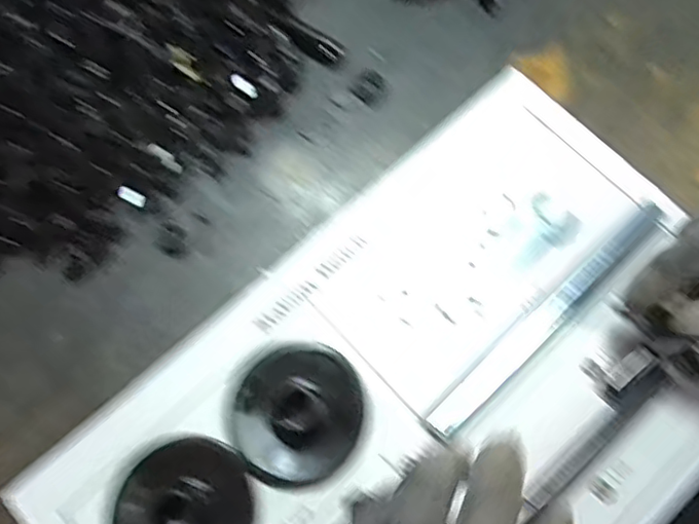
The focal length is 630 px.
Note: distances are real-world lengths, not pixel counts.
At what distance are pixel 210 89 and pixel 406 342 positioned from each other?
0.19 meters

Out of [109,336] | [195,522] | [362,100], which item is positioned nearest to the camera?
[195,522]

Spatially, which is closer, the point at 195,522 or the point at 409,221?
the point at 195,522

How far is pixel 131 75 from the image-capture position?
35.2cm

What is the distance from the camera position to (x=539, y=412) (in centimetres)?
33.0

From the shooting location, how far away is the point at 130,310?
1.167 feet

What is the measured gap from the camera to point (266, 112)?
387 millimetres

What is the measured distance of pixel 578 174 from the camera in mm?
372

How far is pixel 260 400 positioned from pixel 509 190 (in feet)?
0.61

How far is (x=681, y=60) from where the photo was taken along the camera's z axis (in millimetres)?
401

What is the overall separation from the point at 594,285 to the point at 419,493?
0.18 meters

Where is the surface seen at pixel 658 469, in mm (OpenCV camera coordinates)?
(156, 104, 318)

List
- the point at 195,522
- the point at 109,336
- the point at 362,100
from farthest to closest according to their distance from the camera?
the point at 362,100 > the point at 109,336 > the point at 195,522

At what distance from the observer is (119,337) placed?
351 millimetres

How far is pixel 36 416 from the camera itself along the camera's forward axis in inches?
13.22

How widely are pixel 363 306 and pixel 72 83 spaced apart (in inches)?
7.72

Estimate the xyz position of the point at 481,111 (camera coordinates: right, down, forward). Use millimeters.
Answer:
(82, -93, 392)

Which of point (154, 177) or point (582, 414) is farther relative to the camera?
point (154, 177)

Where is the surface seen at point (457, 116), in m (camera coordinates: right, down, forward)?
(0.067, -0.090, 0.392)

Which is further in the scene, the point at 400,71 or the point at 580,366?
the point at 400,71

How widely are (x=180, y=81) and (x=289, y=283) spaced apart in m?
0.13

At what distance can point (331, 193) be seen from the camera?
37.6 centimetres

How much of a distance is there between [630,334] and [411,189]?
0.475 feet
